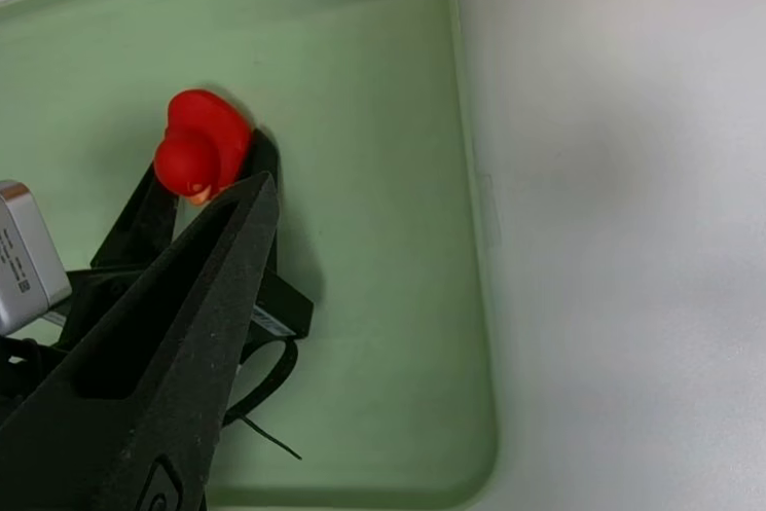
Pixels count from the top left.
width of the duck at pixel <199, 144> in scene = 3.6 cm.
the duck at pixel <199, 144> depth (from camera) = 28.7 cm.
